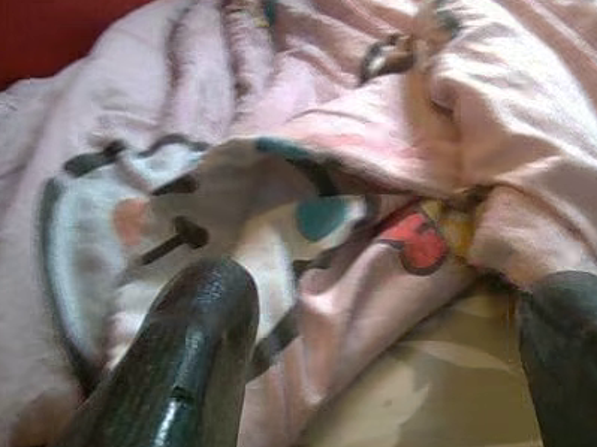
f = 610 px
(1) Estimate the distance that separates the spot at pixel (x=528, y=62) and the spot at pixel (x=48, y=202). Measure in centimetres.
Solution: Approximately 27.0 centimetres.
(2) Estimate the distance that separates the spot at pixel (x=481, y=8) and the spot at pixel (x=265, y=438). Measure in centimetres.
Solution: Approximately 30.1 centimetres.
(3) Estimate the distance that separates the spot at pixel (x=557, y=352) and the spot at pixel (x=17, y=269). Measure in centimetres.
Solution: Approximately 25.3 centimetres.
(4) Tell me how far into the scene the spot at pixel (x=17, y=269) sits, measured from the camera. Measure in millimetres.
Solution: Somewhere near 277 millimetres.
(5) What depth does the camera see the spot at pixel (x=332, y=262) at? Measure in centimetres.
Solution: Approximately 28.6 centimetres.
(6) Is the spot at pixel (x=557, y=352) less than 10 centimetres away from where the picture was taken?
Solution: yes
